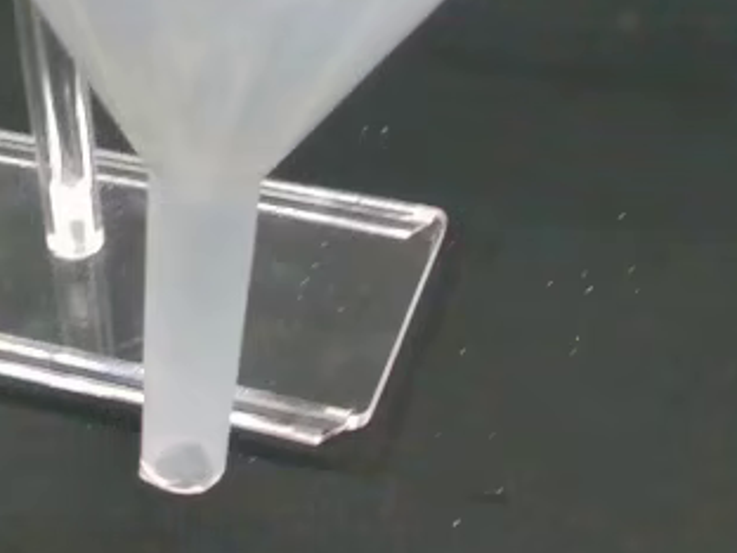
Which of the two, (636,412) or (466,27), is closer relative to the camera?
(636,412)

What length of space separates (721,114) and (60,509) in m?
0.260

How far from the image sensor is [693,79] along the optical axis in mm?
499

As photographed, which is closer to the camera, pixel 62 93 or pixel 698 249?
pixel 62 93

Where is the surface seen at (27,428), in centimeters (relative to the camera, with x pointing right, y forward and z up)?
(-8.6, 36.1, -3.9)

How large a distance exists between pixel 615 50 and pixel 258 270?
0.174m

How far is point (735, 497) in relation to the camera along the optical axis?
13.78 inches

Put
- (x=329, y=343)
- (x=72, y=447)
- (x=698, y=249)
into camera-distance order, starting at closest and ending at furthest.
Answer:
1. (x=72, y=447)
2. (x=329, y=343)
3. (x=698, y=249)

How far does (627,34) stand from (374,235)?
0.152 m

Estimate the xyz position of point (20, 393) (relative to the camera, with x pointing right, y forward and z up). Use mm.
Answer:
(-91, 371, -31)

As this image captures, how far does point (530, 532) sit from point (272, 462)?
0.065 meters

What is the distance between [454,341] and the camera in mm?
391

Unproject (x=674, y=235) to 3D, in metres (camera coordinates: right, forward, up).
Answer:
(0.089, 0.430, 0.012)

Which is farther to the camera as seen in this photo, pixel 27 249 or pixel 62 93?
pixel 27 249

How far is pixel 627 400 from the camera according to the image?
0.375 meters

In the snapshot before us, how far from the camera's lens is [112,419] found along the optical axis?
0.364 m

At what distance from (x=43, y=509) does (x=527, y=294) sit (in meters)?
0.149

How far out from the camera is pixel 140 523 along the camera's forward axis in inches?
13.28

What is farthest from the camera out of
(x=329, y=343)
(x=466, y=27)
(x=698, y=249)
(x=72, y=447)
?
(x=466, y=27)

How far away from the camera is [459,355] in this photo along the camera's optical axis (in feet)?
1.270

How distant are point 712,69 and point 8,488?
0.287 m

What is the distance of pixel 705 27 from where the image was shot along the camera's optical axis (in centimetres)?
52.7

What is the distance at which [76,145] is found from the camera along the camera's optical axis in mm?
388
